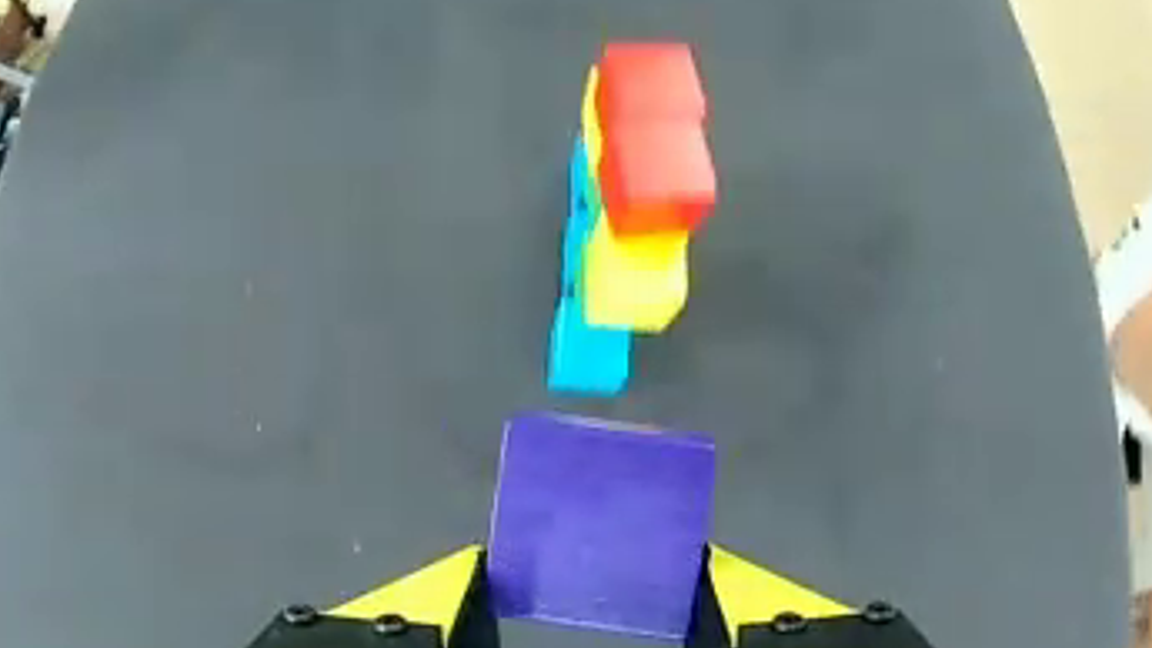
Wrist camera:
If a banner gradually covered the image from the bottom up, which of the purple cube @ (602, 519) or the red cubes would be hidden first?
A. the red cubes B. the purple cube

B.

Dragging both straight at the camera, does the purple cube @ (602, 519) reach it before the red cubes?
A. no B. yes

B.

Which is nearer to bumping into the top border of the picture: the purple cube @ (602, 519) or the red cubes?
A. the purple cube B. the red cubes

B.

